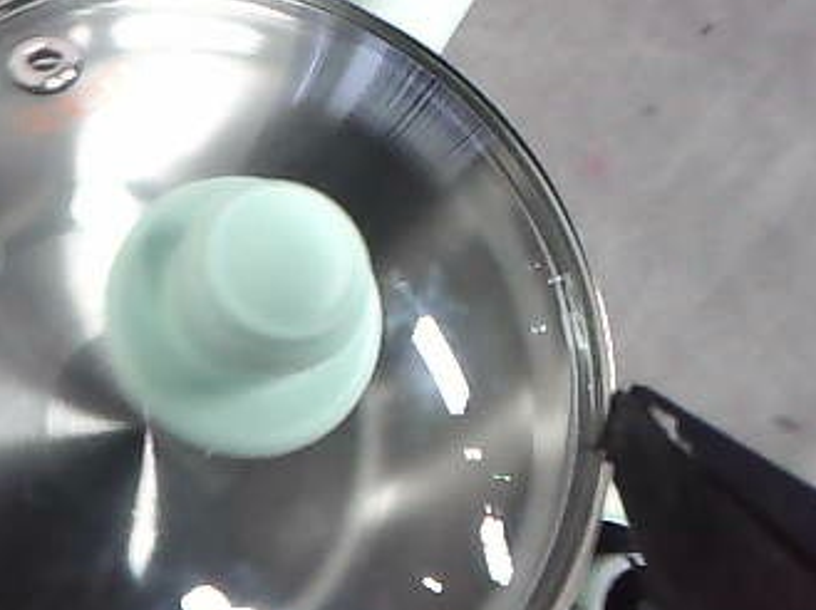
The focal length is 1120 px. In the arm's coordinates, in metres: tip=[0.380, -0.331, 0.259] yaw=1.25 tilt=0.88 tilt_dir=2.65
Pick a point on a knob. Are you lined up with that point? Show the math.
Knob: at (244, 313)
Where the gripper would land if it went straight down: (155, 569)
Offset right in the picture ≈ 0.006 m
Offset up in the picture ≈ 0.028 m
Picture right, in the arm's axes = (cos(yaw), sin(yaw)) = (cos(1.25), sin(1.25)) = (0.315, 0.949)
Picture up, in the arm's axes = (-sin(yaw), cos(yaw)) = (-0.949, 0.315)
Move = offset right × picture right + offset up × picture up = 0.006 × (0.315, 0.949) + 0.028 × (-0.949, 0.315) = (-0.025, 0.015) m
Target = tip + move = (0.380, -0.331) + (-0.025, 0.015) = (0.355, -0.316) m
Length of the move = √((-0.025)² + 0.015²) = 0.029 m
Lined up (within 0.02 m)? 0.029 ≥ 0.02, so no
